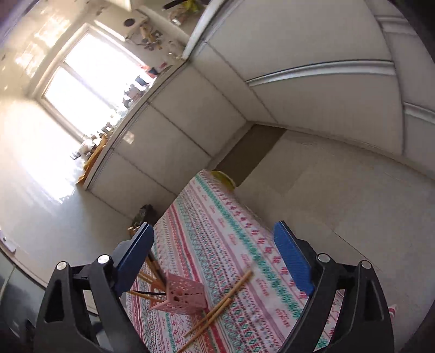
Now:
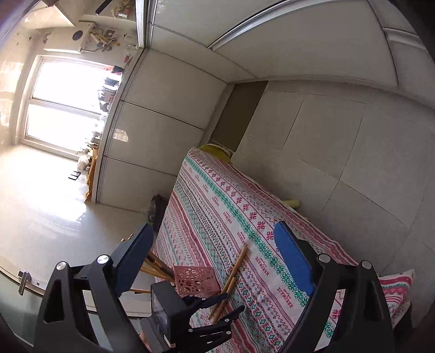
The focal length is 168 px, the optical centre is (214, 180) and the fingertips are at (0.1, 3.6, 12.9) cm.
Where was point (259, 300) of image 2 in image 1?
[253, 320]
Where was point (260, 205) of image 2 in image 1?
[268, 233]
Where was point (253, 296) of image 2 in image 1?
[247, 316]
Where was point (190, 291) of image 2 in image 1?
[179, 302]
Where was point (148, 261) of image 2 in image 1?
[148, 260]
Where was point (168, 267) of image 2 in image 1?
[162, 272]
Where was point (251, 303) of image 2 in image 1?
[242, 323]
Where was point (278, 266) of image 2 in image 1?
[280, 288]
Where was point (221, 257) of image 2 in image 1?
[216, 275]
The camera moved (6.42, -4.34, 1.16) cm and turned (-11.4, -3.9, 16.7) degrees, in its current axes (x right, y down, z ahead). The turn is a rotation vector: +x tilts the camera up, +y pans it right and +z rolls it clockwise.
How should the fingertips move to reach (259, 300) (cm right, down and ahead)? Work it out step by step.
Same point in image 1: (253, 320)
Lens distortion: too large to triangulate
Estimated depth ≈ 22.9 cm
Right of the camera ≈ 7.8 cm
Down from the camera ≈ 20.9 cm
From the fingertips = (right, down, depth) - fingertips = (7.8, 20.9, 22.9) - (0.1, 3.6, 12.9) = (7.7, 17.3, 10.0) cm
Would the fingertips close on that exact spot? no
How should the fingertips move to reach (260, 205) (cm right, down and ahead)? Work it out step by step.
Same point in image 1: (268, 233)
Lens distortion: too large to triangulate
Estimated depth ≈ 32.5 cm
Right of the camera ≈ 9.1 cm
Down from the camera ≈ 5.1 cm
From the fingertips = (right, down, depth) - fingertips = (9.1, 5.1, 32.5) - (0.1, 3.6, 12.9) = (9.0, 1.5, 19.6) cm
Would the fingertips close on that exact spot? no
